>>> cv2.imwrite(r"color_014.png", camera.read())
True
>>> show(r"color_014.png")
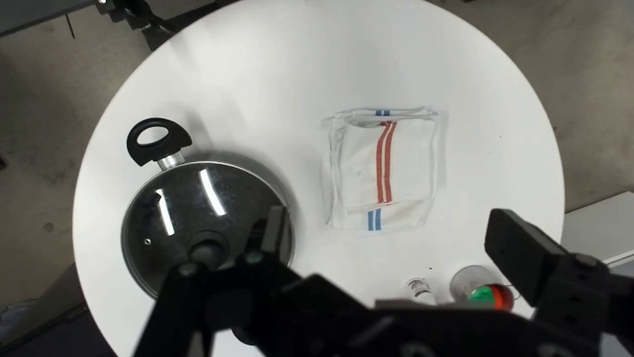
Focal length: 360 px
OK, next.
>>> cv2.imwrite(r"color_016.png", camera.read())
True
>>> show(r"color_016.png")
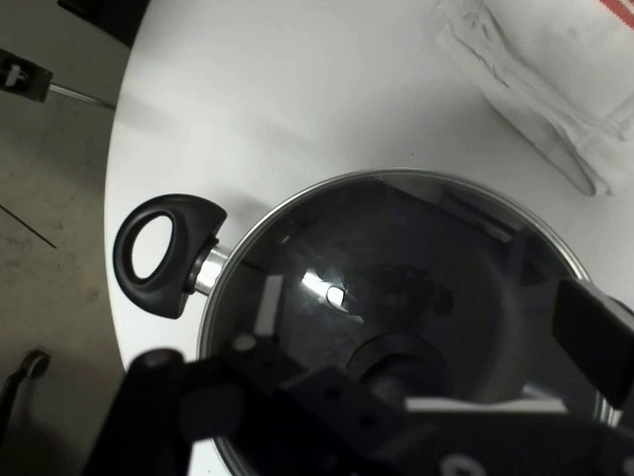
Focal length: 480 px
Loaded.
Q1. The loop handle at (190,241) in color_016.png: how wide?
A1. approx. 54 mm

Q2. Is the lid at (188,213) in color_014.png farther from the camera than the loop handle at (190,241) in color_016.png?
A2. yes

